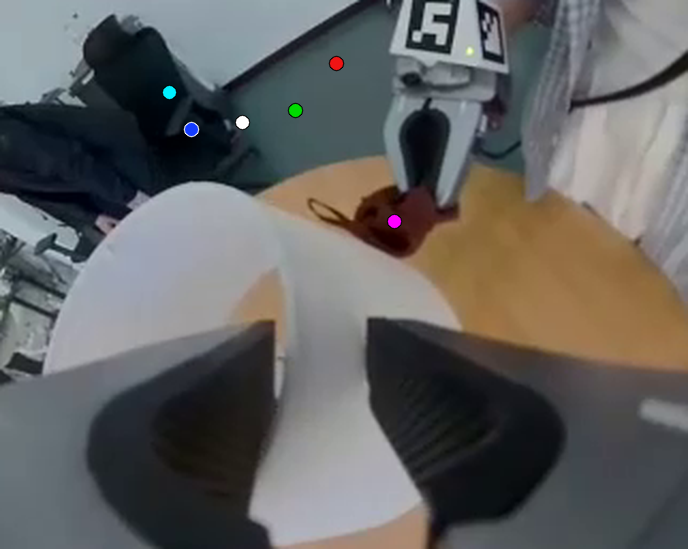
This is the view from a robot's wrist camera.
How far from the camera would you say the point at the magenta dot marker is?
~1.0 feet

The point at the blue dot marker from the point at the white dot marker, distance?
~3.3 feet

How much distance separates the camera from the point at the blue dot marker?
~3.9 feet

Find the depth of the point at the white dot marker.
~6.8 feet

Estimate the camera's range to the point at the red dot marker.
~6.2 feet

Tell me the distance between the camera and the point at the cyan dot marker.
~4.0 feet

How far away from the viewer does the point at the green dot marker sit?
~6.2 feet

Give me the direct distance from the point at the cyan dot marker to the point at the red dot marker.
~4.0 feet

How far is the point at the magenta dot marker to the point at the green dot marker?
~6.3 feet

